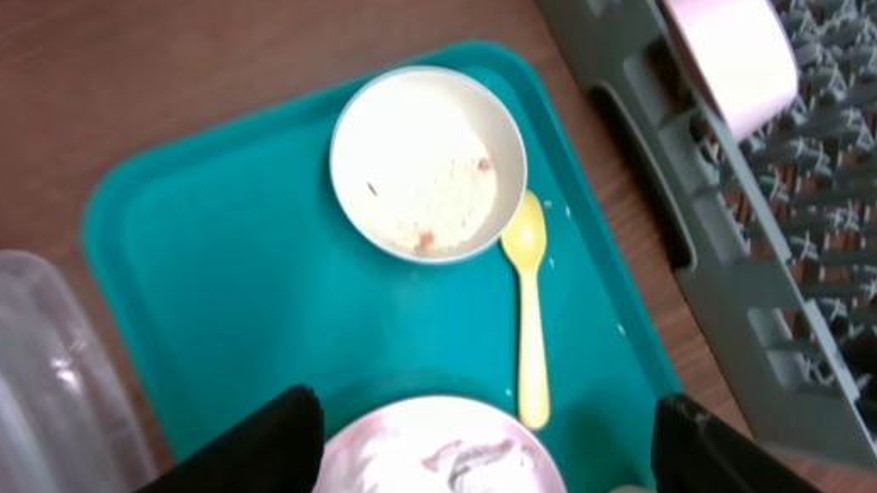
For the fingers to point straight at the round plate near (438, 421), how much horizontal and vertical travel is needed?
32 millimeters left, 193 millimeters down

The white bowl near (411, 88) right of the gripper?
no

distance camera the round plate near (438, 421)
343 millimeters

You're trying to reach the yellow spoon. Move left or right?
right

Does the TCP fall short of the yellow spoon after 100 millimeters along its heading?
yes

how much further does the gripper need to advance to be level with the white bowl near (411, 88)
274 millimeters

